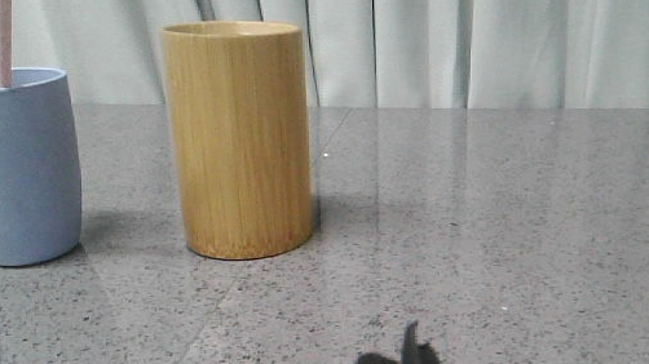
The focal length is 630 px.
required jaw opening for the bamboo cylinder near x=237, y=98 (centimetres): 7.6
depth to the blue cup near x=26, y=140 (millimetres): 346
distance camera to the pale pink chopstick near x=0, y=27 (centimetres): 31.4
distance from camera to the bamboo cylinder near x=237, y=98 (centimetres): 34.4
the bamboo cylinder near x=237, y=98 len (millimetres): 148
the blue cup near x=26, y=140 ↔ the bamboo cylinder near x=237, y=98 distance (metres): 0.116
